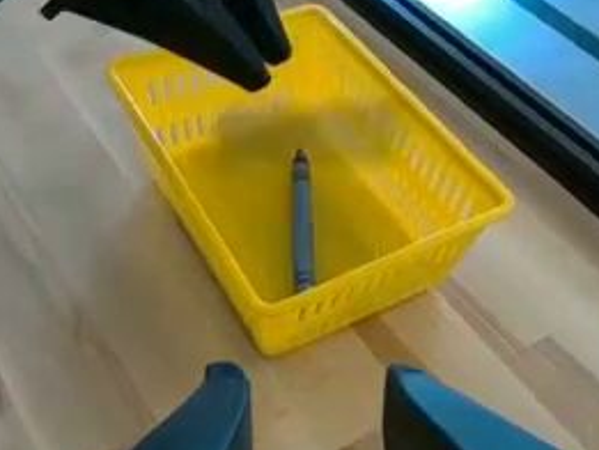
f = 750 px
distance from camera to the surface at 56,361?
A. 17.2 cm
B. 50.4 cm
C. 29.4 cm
C
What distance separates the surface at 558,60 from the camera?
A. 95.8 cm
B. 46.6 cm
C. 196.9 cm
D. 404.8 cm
C
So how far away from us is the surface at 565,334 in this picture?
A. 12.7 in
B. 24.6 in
A
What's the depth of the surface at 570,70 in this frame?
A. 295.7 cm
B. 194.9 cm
B
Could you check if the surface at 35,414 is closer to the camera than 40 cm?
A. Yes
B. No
A
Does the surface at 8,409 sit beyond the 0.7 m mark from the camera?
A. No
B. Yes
A
